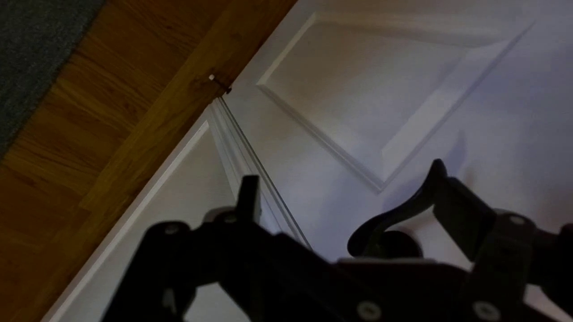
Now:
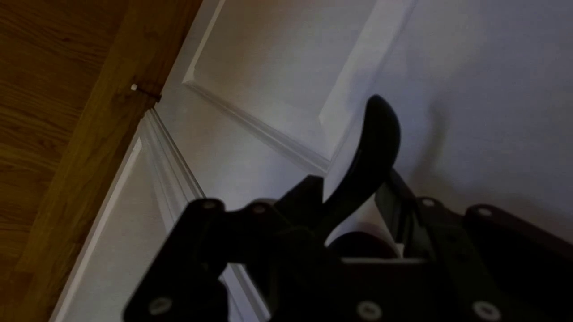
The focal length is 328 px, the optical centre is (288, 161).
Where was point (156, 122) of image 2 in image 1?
[226, 112]
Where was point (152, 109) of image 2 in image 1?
[220, 98]
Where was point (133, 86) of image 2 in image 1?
[211, 76]
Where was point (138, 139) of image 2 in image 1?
[206, 122]
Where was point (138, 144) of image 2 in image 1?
[205, 126]
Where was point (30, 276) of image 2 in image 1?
[88, 213]
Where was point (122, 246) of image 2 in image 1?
[181, 207]
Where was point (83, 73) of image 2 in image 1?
[173, 57]
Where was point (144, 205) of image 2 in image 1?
[208, 178]
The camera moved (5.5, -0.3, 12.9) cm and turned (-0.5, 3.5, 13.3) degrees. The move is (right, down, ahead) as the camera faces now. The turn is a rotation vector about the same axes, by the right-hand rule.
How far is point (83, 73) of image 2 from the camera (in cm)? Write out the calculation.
Match in image 1: (173, 57)
Lens distortion: small
Corrected for the turn = (173, 57) rotated by (0.5, -3.5, -13.3) degrees = (128, 84)
Parallax in x = 128 - 83 = 45 px
Pixels from centre = 128 - 288 = -160 px
Depth = (focal length * move right - pixels from centre * move ahead) / parallax = (328 * 5.5 - (-160) * 12.9) / 45 = (1804 - (-2064)) / 45 = 3868 / 45 = 86.0 cm
